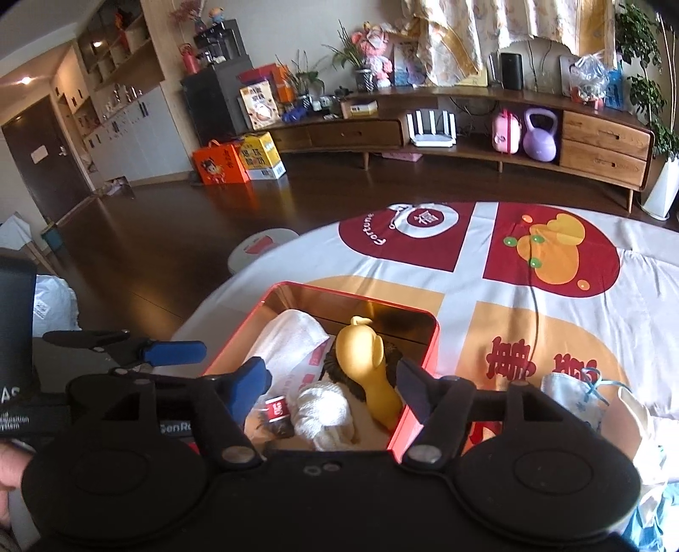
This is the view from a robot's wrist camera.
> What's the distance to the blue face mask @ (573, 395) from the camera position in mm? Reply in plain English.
It's about 204 millimetres away.
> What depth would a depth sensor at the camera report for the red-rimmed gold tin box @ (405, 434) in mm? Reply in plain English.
Maybe 220 millimetres.
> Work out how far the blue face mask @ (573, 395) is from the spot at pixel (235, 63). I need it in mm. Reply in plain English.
Looks like 2463 millimetres.
